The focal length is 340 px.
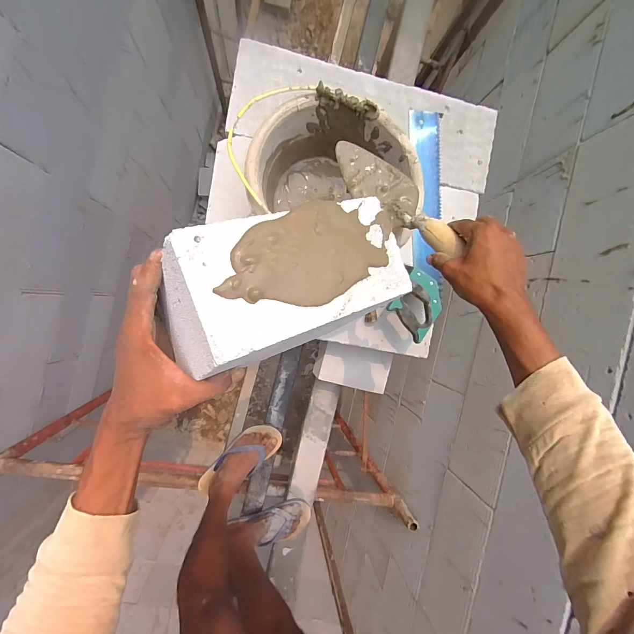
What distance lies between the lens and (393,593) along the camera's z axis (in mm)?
1146

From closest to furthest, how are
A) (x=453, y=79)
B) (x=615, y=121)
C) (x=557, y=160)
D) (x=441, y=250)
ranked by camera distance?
1. (x=441, y=250)
2. (x=615, y=121)
3. (x=557, y=160)
4. (x=453, y=79)

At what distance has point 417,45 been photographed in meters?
1.130

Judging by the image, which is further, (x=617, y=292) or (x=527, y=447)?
(x=617, y=292)

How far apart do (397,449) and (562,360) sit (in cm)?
111.6

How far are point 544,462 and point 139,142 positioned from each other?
6.212ft

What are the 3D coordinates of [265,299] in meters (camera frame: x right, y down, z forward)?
(-0.039, -0.013, 0.250)

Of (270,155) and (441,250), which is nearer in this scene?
(441,250)

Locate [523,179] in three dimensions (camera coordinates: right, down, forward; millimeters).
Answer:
(592, -395, 966)

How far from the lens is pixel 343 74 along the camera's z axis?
0.766m

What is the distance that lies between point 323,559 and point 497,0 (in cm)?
275.3

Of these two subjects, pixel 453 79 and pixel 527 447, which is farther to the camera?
pixel 453 79

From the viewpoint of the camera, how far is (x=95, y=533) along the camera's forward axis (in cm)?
28.5

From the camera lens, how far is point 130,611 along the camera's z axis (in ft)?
4.207

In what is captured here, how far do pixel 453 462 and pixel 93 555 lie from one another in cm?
92.2

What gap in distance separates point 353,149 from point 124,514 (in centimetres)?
54.3

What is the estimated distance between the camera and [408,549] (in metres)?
1.103

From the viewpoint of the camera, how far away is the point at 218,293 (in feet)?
0.776

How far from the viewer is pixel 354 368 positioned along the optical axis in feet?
3.228

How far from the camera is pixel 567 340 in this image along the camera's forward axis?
70.9cm

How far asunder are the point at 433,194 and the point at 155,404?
2.454ft

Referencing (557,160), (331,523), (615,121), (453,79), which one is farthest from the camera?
(331,523)

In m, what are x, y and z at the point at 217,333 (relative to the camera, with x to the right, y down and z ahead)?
(-0.068, 0.011, 0.230)
